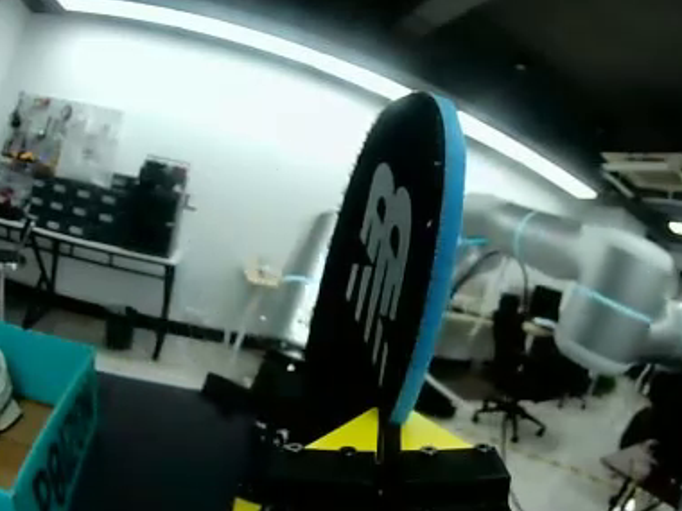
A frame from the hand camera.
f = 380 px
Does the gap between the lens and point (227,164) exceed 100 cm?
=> yes
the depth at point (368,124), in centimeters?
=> approx. 325.9 cm
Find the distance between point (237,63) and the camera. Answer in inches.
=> approx. 110.7 in
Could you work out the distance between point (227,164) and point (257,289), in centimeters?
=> approx. 102.6 cm
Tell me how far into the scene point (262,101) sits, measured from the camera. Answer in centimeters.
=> approx. 291.8 cm
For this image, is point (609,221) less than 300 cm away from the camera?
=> no
